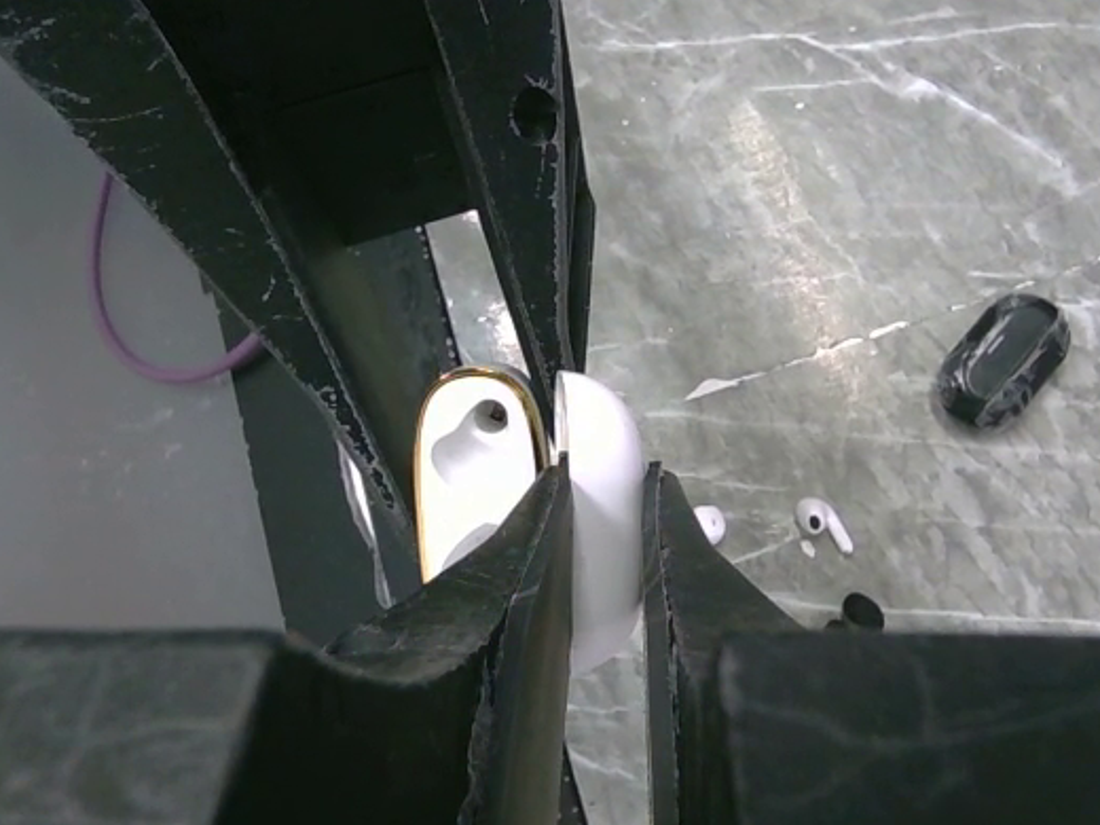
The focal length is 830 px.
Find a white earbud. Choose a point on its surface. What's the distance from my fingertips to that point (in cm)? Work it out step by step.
Where the fingertips would meet: pixel (609, 490), depth ≈ 14.9 cm
White earbud: pixel (819, 519), depth ≈ 37.4 cm
Forward = object depth − fingertip depth = 37.4 − 14.9 = 22.5 cm
Right of the fingertips ≈ 8.6 cm
Down from the fingertips ≈ 4.1 cm
Total distance = √(forward² + right² + down²) = √(22.5² + 8.6² + 4.1²) = 24.4 cm
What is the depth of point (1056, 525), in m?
0.369
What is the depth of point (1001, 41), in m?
0.415
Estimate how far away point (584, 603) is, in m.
0.138
